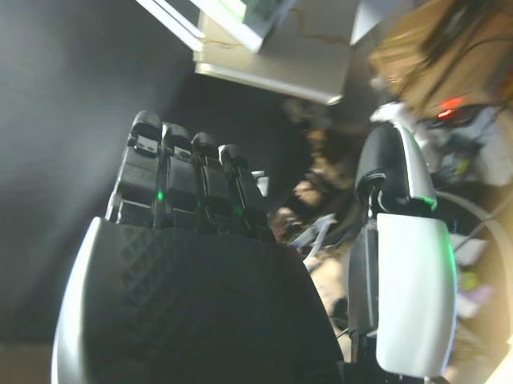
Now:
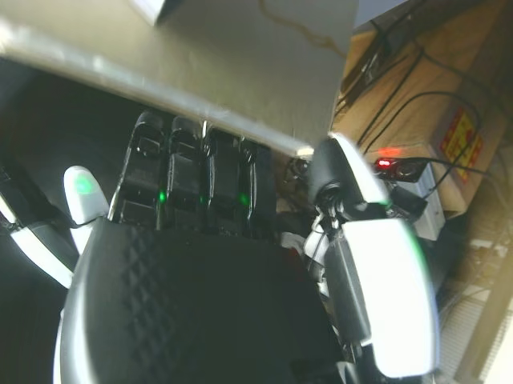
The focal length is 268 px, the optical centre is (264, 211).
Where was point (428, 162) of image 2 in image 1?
[483, 107]
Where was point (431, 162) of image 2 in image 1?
[486, 107]
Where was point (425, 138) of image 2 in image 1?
[480, 85]
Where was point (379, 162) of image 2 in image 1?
[439, 115]
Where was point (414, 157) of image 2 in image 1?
[471, 104]
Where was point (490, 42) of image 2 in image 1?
out of view
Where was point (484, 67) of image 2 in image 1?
out of view
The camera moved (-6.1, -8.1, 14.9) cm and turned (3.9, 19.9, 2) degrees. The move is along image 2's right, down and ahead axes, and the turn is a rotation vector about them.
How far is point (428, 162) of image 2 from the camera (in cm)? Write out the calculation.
Same point in image 1: (483, 107)
Lens distortion: too large to triangulate
Depth ≈ 42.1 cm
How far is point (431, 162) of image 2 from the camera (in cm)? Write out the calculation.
Same point in image 1: (486, 107)
Lens distortion: too large to triangulate
Depth ≈ 42.1 cm
